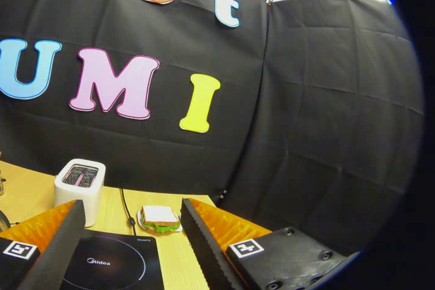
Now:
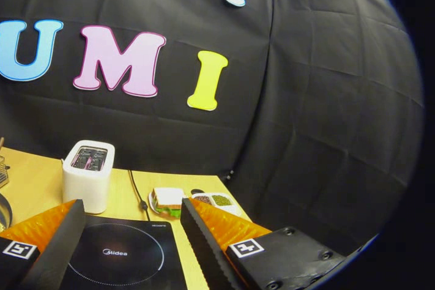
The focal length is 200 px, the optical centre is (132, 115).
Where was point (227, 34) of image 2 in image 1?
[221, 56]
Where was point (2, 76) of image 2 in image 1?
[2, 93]
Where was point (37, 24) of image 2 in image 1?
[37, 44]
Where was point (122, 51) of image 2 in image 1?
[116, 74]
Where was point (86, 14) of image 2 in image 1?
[84, 36]
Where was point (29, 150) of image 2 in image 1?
[25, 165]
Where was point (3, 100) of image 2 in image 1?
[3, 115]
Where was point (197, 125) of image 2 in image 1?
[189, 147]
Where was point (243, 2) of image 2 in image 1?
[237, 23]
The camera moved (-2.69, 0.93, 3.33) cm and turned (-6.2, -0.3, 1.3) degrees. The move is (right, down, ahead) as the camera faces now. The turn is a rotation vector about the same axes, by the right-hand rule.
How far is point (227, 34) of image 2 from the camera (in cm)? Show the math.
Match in image 1: (221, 56)
Lens distortion: too large to triangulate
Estimated depth: about 87.1 cm
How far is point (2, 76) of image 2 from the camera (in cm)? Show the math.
Match in image 1: (2, 93)
Lens distortion: too large to triangulate
Estimated depth: about 75.0 cm
